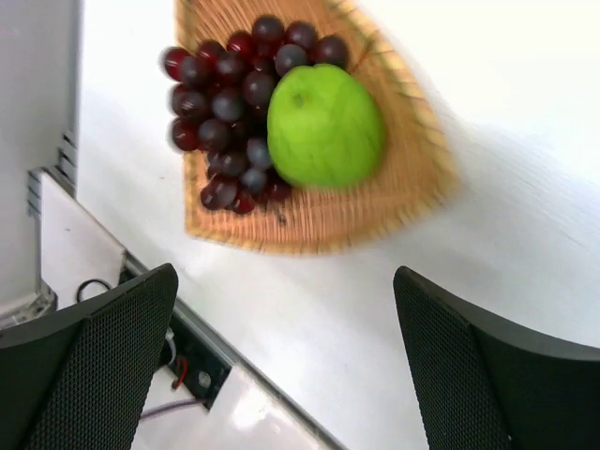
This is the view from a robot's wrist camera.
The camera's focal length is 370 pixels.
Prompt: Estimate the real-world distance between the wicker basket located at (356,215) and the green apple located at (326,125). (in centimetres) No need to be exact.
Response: about 9 centimetres

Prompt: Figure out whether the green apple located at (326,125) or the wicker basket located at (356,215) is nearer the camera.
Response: the green apple

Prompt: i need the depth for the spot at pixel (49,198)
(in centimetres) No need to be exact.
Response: about 54 centimetres

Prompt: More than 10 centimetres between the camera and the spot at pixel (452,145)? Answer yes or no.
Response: yes

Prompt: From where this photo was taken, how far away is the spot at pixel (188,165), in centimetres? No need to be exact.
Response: about 32 centimetres

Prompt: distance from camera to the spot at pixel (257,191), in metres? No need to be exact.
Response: about 0.26 metres

